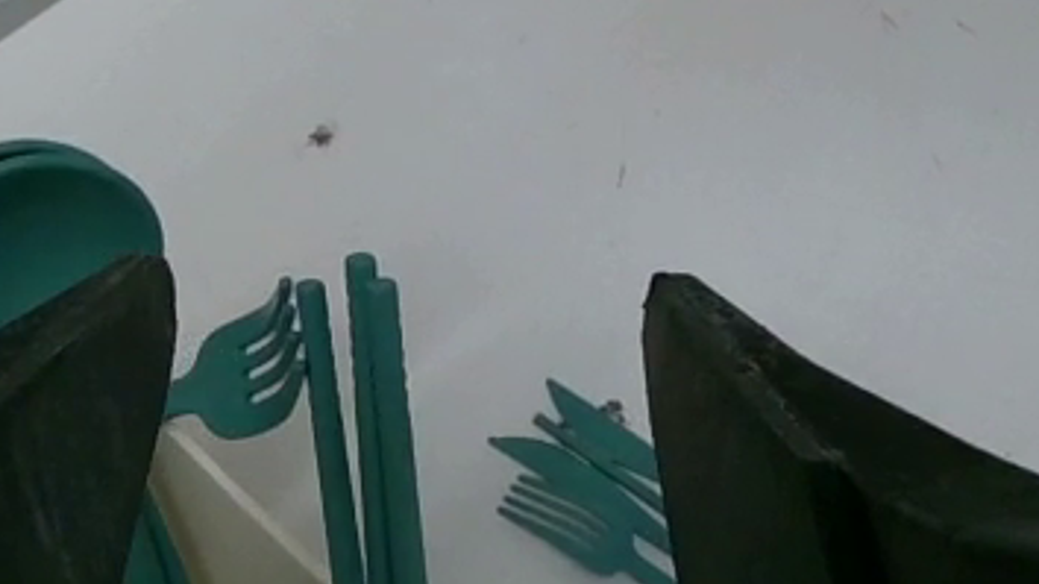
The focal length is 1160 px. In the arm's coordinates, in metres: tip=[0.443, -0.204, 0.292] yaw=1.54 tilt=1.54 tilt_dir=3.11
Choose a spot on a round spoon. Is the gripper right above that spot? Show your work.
Round spoon: pixel (33, 224)
Where the gripper would land: (401, 451)
Gap right in the picture ≈ -0.067 m
Gap up in the picture ≈ 0.039 m
Picture right, in the arm's axes = (cos(yaw), sin(yaw)) = (cos(1.54), sin(1.54)) = (0.031, 1.000)
Picture up, in the arm's axes = (-sin(yaw), cos(yaw)) = (-1.000, 0.031)
Move = gap right × picture right + gap up × picture up = -0.067 × (0.031, 1.000) + 0.039 × (-1.000, 0.031) = (-0.041, -0.066) m
Goal = tip + move = (0.443, -0.204) + (-0.041, -0.066) = (0.402, -0.270) m
Length of the move = √((-0.041)² + (-0.066)²) = 0.078 m
Lined up (within 0.02 m)? 0.078 ≥ 0.02, so no
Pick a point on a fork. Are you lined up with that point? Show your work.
Fork: pixel (236, 359)
Where the gripper would land: (401, 451)
Gap right in the picture ≈ -0.033 m
Gap up in the picture ≈ 0.027 m
Picture right, in the arm's axes = (cos(yaw), sin(yaw)) = (cos(1.54), sin(1.54)) = (0.031, 1.000)
Picture up, in the arm's axes = (-sin(yaw), cos(yaw)) = (-1.000, 0.031)
Move = gap right × picture right + gap up × picture up = -0.033 × (0.031, 1.000) + 0.027 × (-1.000, 0.031) = (-0.028, -0.032) m
Goal = tip + move = (0.443, -0.204) + (-0.028, -0.032) = (0.415, -0.236) m
Length of the move = √((-0.028)² + (-0.032)²) = 0.043 m
Lined up (within 0.02 m)? 0.043 ≥ 0.02, so no
